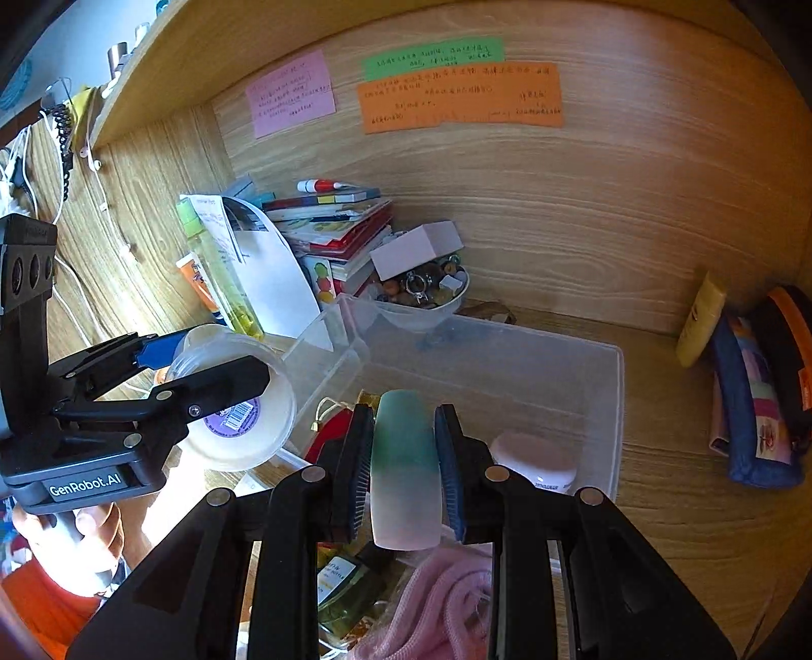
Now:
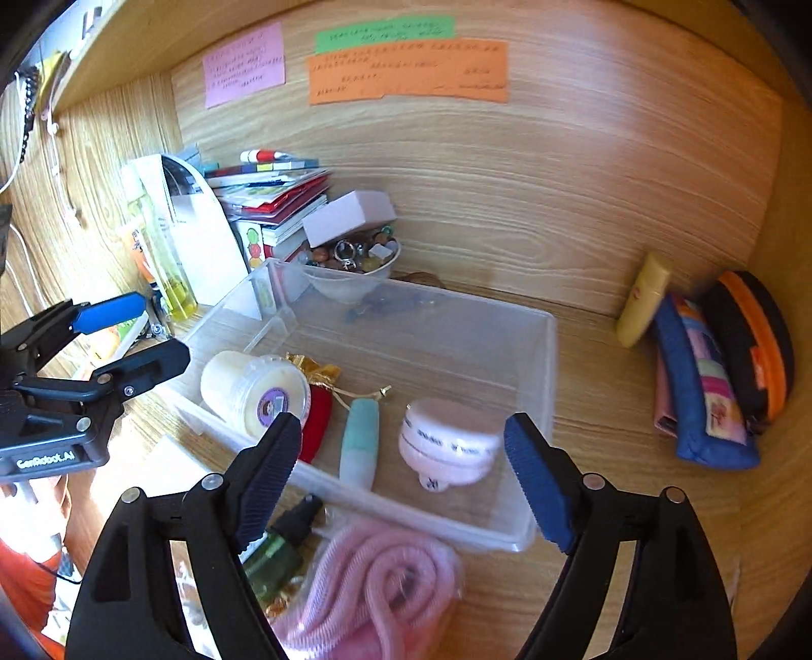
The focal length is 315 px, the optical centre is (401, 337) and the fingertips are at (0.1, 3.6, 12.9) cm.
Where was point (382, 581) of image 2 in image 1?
[460, 603]
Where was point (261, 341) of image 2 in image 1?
[336, 374]
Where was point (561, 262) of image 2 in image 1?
[621, 285]
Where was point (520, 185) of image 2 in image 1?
[579, 210]
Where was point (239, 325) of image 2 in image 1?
[312, 357]
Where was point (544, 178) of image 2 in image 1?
[602, 203]
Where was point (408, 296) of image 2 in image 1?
[478, 328]
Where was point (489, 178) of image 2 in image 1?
[549, 205]
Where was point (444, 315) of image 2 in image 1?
[514, 346]
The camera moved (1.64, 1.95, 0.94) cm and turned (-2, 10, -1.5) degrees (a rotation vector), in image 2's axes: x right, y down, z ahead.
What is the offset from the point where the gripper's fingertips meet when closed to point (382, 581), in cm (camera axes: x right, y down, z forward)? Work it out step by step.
In image 1: (460, 603)
Lens distortion: too large to triangulate
Estimated depth: about 12.7 cm
Right of the camera: about -1.0 cm
Down from the camera: about 12.7 cm
From the fingertips = (right, down, depth) - fingertips = (-1.0, 12.7, 12.7) - (0.1, 3.6, 12.9) = (-1.1, 9.1, -0.2) cm
Would closing now pinch that exact spot? no
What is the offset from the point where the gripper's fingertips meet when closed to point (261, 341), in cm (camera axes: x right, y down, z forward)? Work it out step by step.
In image 1: (336, 374)
Lens distortion: small
With the camera's turn undone = (336, 374) rotated by (2, -10, 1.5) degrees = (275, 362)
Disparity in y = 362 - 341 = 21 px
Pixels from centre = 362 - 337 = 25 px
Depth = (focal length * move down - pixels from centre * move ahead) / disparity = (315 * 1.95 - 25 * 0.94) / 21 = (614.25 - 23.5) / 21 = 590.75 / 21 = 28.1 cm
Right of the camera: about -13.4 cm
Down from the camera: about 0.4 cm
From the fingertips = (right, down, depth) - fingertips = (-13.4, 0.4, 28.1) - (0.1, 3.6, 12.9) = (-13.5, -3.2, 15.2) cm
Would closing now pinch that exact spot? no
